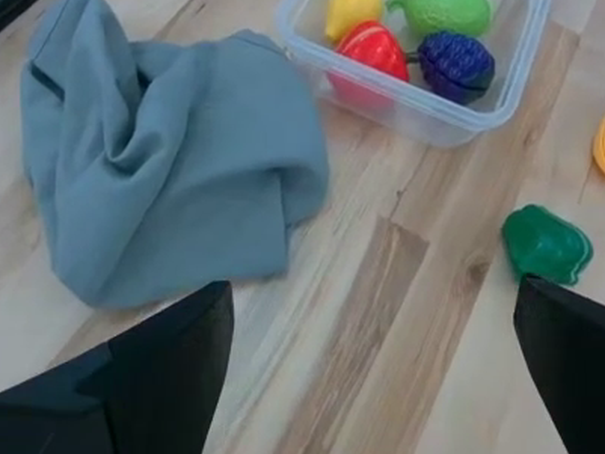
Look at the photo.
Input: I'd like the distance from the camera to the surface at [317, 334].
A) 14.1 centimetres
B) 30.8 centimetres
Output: B
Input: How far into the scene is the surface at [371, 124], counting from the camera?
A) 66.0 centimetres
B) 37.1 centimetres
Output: B
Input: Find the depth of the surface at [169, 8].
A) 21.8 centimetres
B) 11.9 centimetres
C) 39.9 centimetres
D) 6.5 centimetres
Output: C
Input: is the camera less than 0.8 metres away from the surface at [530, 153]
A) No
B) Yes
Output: B
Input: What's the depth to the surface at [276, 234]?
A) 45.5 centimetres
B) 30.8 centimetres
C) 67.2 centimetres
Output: B
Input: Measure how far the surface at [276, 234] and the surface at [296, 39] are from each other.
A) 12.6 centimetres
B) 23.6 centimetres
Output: A
